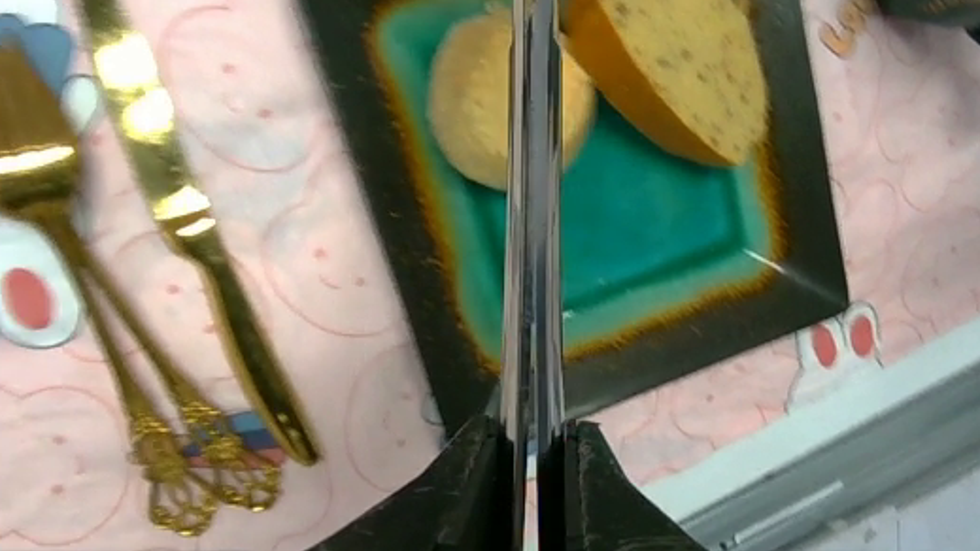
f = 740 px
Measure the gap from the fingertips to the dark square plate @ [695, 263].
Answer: 217 mm
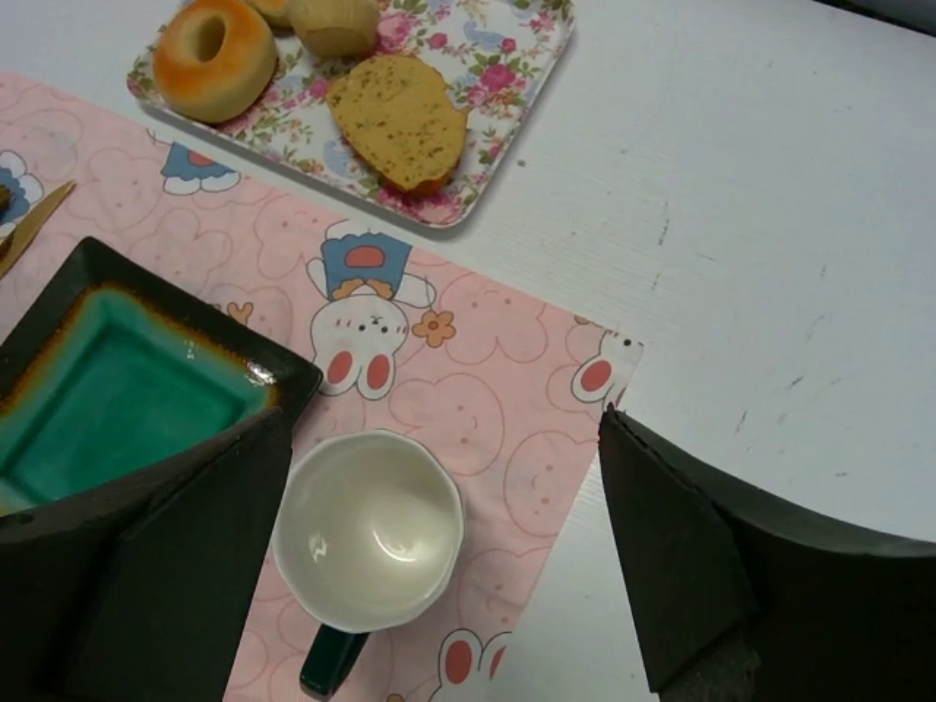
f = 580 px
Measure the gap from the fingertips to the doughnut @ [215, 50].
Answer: 409 mm
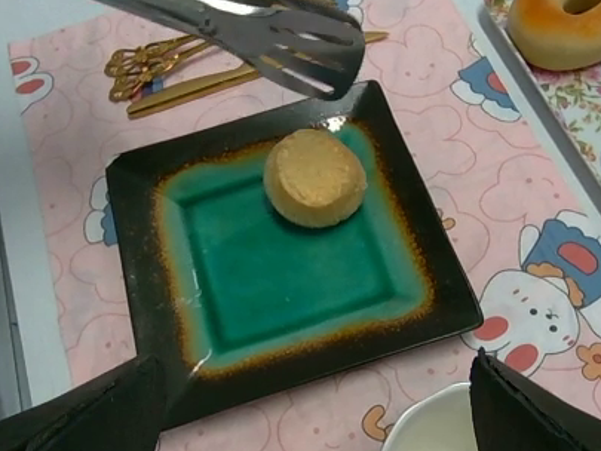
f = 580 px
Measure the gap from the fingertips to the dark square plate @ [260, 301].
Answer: 232 mm
